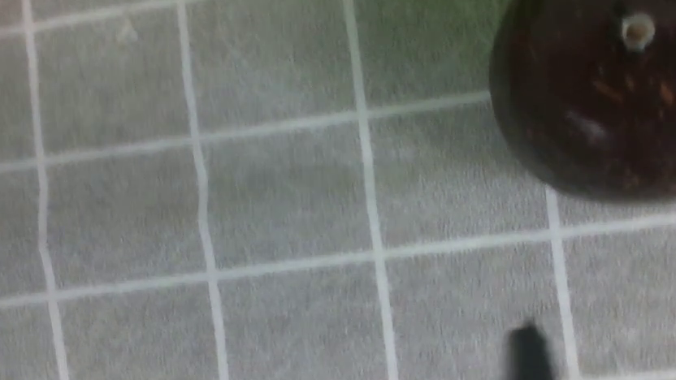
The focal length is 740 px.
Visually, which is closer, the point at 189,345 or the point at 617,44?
the point at 617,44

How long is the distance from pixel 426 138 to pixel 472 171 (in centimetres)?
1.6

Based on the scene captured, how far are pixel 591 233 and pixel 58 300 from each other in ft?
0.521

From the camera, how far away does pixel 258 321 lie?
21.6cm

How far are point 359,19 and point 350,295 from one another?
0.080 m

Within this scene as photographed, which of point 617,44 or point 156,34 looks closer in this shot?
point 617,44

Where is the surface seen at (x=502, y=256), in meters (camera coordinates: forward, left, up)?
(0.201, -0.046, -0.019)

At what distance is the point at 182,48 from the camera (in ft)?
0.742

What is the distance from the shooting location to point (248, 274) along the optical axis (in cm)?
21.7

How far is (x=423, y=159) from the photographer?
0.208 metres

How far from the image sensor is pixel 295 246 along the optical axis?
21.5 centimetres

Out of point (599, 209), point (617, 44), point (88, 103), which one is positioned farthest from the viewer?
point (88, 103)

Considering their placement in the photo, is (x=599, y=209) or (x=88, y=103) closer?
(x=599, y=209)

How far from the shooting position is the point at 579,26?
0.479ft

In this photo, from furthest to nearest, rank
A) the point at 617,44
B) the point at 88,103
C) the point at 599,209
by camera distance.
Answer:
1. the point at 88,103
2. the point at 599,209
3. the point at 617,44

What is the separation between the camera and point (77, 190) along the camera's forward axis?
0.759ft

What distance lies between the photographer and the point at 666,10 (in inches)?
5.53

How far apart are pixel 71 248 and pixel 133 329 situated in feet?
0.105

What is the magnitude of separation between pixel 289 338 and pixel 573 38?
0.117 m

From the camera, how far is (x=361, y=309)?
8.24 inches

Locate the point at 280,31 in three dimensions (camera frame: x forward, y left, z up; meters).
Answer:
(0.220, 0.017, 0.047)

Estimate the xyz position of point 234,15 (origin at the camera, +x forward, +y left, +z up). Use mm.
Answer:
(223, 31, 52)

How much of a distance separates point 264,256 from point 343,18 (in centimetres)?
7.3
